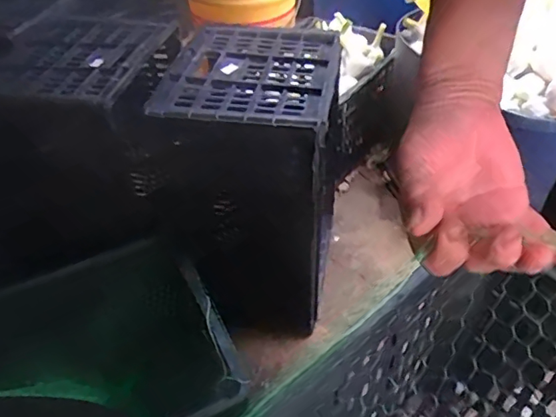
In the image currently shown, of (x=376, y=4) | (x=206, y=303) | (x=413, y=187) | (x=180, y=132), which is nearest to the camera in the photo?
(x=413, y=187)

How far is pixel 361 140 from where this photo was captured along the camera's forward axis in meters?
1.39

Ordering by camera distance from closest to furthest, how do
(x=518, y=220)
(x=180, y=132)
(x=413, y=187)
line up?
(x=413, y=187)
(x=518, y=220)
(x=180, y=132)

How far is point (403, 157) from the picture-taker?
302mm

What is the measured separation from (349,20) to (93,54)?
79.3 centimetres

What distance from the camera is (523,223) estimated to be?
0.31m

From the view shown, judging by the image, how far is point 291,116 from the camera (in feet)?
2.16

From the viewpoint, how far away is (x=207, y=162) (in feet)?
2.13

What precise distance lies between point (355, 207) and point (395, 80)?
15.75 inches

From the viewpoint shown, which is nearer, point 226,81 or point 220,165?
point 220,165

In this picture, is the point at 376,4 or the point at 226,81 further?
the point at 376,4

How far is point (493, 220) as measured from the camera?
31.6 cm

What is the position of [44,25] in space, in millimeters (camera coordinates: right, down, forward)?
(-403, -316, 909)

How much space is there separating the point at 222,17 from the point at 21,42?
0.64 m

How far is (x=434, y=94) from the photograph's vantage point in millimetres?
326

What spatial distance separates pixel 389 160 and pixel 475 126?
1.03 metres

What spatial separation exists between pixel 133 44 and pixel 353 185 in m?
0.66

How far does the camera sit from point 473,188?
1.070ft

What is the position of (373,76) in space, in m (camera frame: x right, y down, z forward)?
(0.235, -0.327, 1.267)

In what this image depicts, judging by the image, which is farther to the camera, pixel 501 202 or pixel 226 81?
pixel 226 81

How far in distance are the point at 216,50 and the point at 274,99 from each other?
187 mm

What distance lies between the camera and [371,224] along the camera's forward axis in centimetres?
119.1

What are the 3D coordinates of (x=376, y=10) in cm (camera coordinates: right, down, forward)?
(27.1, -54.3, 140.8)
